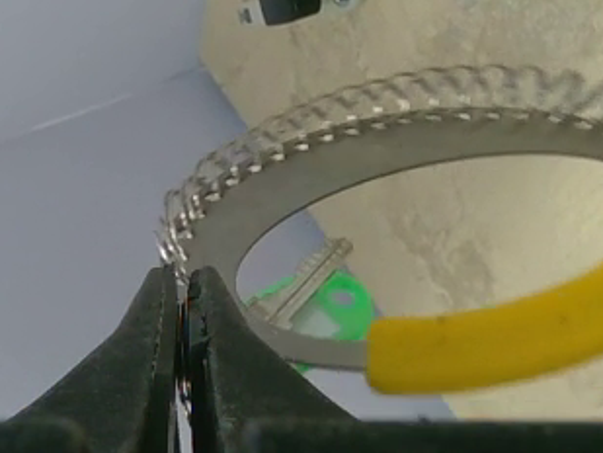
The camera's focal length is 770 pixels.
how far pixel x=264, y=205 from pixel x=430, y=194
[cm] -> 47.2
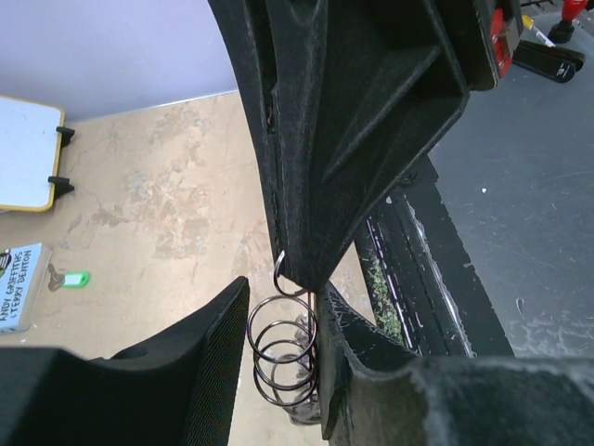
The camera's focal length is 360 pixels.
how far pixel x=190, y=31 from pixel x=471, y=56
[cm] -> 74.2
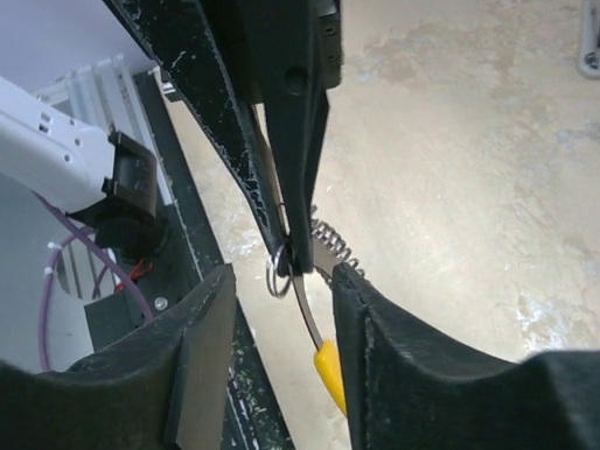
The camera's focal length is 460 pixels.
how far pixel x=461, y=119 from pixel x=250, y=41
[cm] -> 49.4
